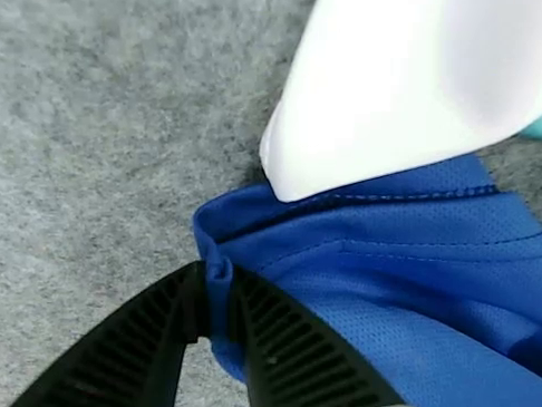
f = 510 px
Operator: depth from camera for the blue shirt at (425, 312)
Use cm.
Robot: 15.9
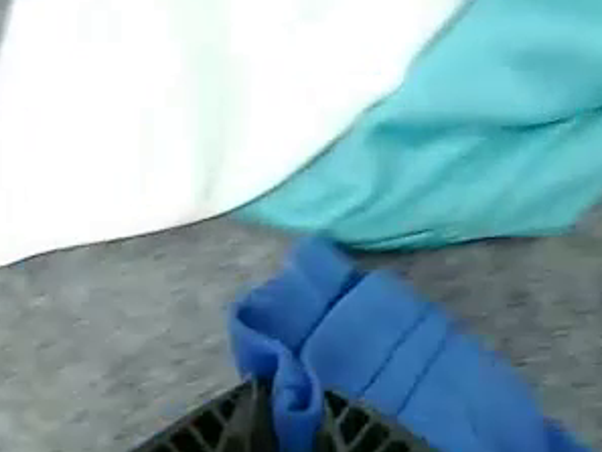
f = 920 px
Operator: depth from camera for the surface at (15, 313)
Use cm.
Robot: 21.0
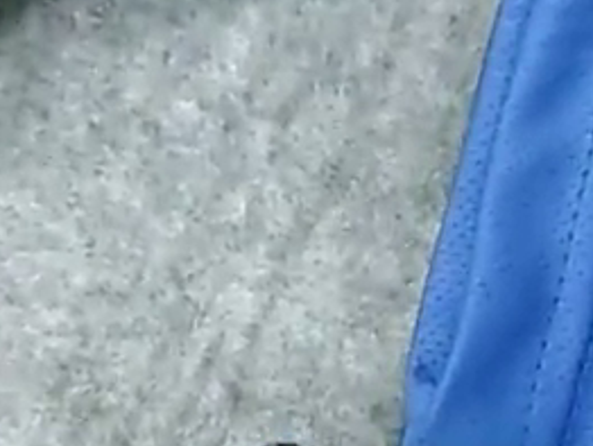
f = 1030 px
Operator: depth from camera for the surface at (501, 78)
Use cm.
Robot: 13.8
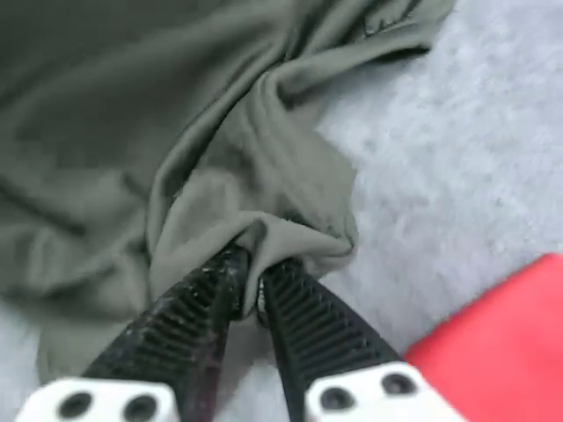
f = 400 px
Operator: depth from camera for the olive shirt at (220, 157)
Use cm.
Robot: 16.3
